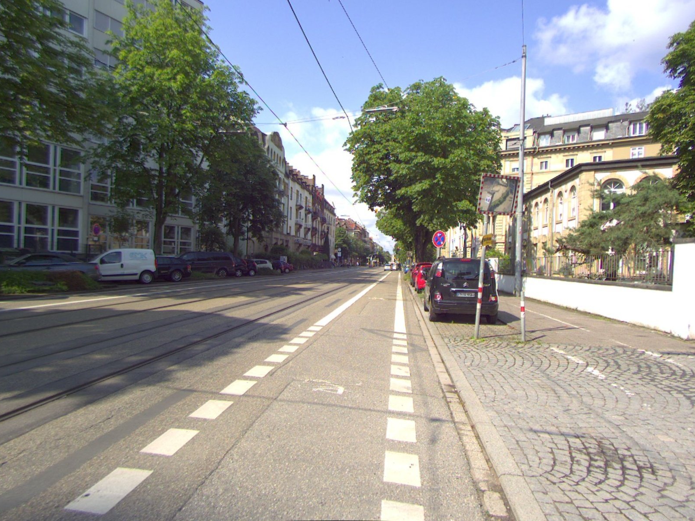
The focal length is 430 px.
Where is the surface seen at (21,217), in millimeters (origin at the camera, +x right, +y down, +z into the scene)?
(-19614, -2501, 25314)

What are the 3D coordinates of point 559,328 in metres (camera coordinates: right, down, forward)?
(4.37, 1.34, 8.89)

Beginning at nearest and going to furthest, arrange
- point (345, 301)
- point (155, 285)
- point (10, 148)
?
point (345, 301)
point (155, 285)
point (10, 148)

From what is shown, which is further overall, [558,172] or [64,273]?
[558,172]

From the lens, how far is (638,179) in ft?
72.5

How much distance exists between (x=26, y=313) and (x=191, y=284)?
24.0 ft

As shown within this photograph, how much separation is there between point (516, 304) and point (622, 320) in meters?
3.35

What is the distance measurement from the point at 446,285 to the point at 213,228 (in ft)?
125

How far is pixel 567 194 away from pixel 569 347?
27.7 meters

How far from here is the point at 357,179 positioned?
4077 cm

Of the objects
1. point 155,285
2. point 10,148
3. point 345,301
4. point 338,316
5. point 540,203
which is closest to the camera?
point 338,316

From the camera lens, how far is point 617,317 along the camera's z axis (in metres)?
10.5

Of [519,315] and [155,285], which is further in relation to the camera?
[155,285]

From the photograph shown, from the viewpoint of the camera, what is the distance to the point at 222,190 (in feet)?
118

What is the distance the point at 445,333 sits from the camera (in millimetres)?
8468

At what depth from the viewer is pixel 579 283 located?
556 inches

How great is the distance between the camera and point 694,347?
283 inches

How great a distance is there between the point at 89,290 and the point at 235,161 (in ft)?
57.9

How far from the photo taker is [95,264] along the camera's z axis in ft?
54.7

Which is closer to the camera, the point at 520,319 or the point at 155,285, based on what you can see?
the point at 520,319

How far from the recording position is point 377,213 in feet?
232

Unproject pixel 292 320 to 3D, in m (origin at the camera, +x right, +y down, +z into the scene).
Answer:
(-1.12, 1.18, 8.76)

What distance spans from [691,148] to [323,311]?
1880 cm
